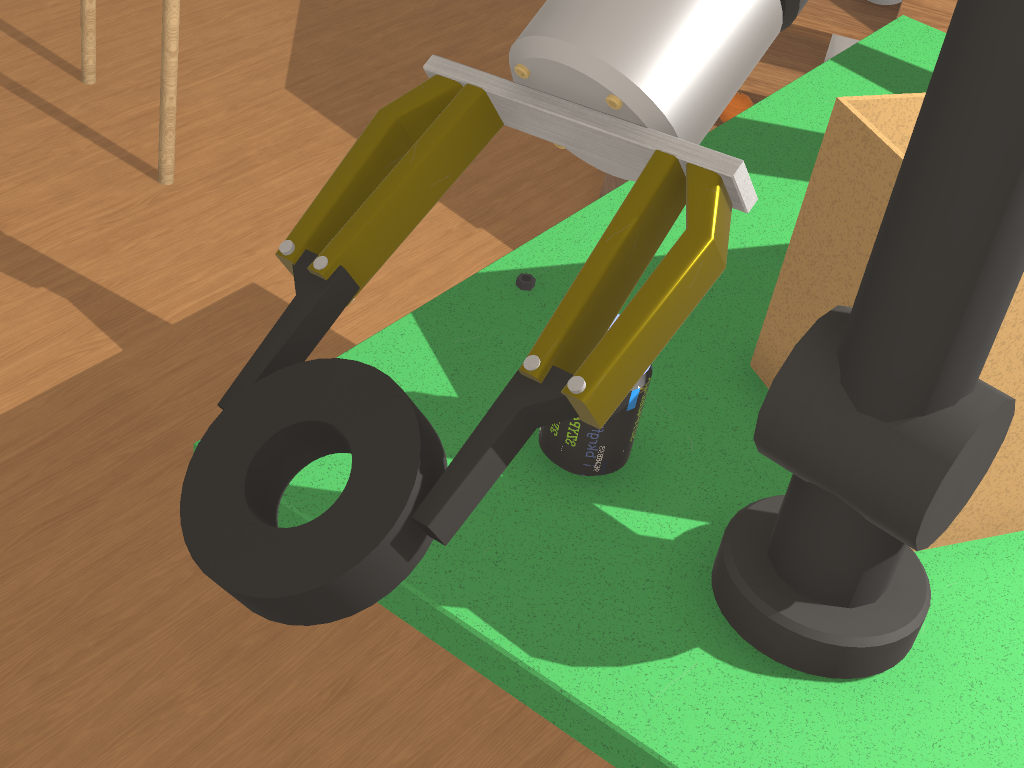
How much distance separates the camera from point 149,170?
277.8 cm

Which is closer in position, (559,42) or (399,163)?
(559,42)

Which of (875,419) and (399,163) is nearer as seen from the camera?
(399,163)

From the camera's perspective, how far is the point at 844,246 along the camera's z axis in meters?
1.013

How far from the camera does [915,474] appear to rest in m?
0.806

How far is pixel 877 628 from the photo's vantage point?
2.918 ft

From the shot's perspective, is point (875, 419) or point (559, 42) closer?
point (559, 42)

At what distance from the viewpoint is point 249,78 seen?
3.105 metres

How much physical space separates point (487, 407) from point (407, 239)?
5.648ft

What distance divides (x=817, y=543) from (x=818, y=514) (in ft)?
0.061

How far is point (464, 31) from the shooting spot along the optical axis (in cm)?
343.4

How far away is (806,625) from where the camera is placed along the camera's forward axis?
882mm

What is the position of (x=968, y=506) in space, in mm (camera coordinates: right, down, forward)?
(292, 78, 992)

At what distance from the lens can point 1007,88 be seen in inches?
27.16

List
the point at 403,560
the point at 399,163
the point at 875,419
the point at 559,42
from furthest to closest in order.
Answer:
the point at 875,419 → the point at 399,163 → the point at 559,42 → the point at 403,560

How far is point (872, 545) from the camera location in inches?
34.18

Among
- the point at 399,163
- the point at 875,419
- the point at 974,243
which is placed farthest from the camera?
the point at 875,419

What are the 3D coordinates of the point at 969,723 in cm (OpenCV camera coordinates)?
(26.2, 19.5, 89.1)

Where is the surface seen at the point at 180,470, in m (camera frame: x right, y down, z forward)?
(-0.465, 0.121, 2.179)

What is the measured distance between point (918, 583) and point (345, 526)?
604 millimetres

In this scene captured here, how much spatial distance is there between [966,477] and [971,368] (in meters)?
0.076

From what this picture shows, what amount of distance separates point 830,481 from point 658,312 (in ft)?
1.534

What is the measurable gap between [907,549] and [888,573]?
0.196 ft
